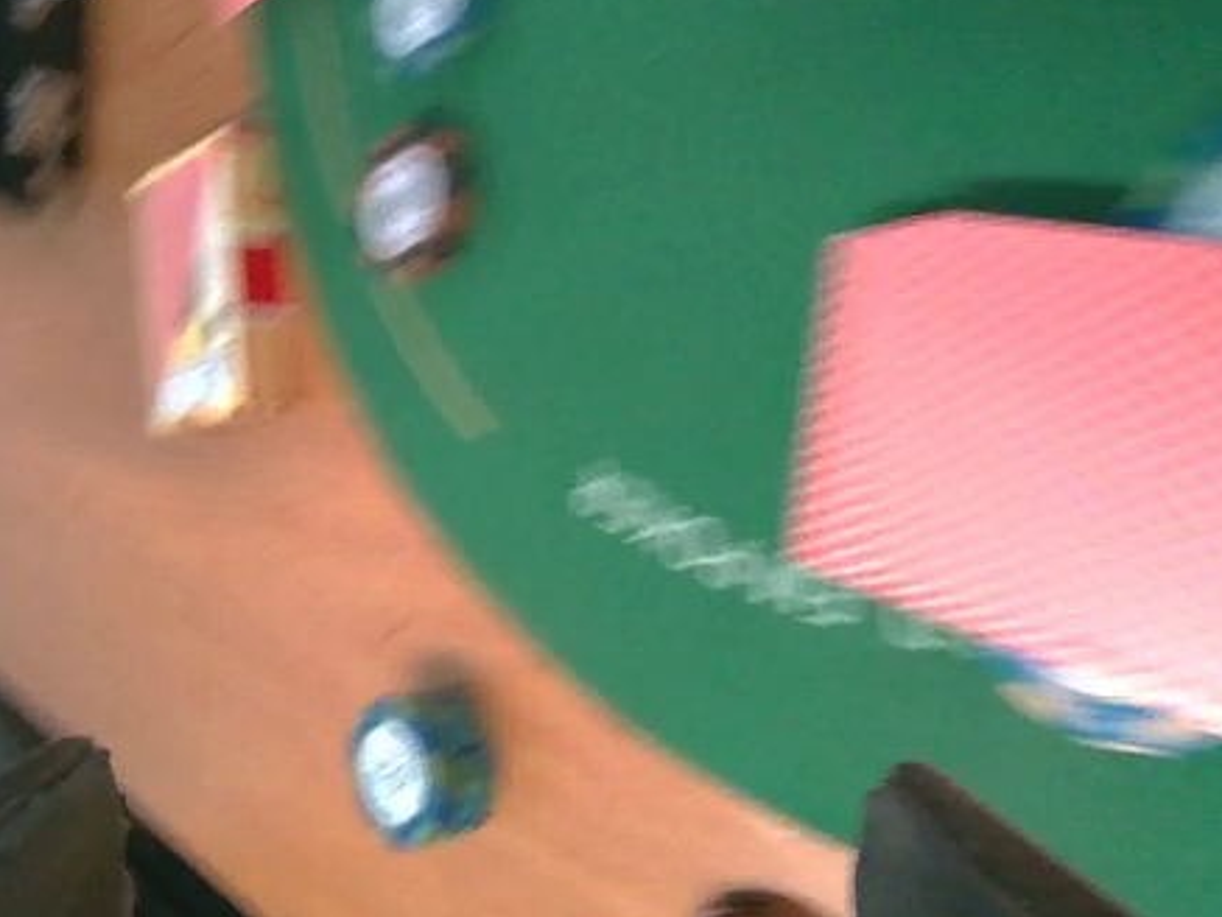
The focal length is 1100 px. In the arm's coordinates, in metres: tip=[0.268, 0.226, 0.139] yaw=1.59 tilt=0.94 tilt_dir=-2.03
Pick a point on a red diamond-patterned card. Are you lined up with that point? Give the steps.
Red diamond-patterned card: pixel (1091, 443)
Spot straight below the gripper: (1085, 617)
Gap right in the image ≈ 0.001 m
Gap up in the image ≈ 0.027 m
Image right, in the arm's axes = (cos(yaw), sin(yaw)) = (cos(1.59), sin(1.59)) = (-0.019, 1.000)
Image up, in the arm's axes = (-sin(yaw), cos(yaw)) = (-1.000, -0.019)
Move = gap right × image right + gap up × image up = 0.001 × (-0.019, 1.000) + 0.027 × (-1.000, -0.019) = (-0.027, 0.000) m
Target = tip + move = (0.268, 0.226) + (-0.027, 0.000) = (0.241, 0.226) m
Length of the move = √((-0.027)² + 0.000²) = 0.027 m
Lined up (within 0.02 m)? 0.027 ≥ 0.02, so no
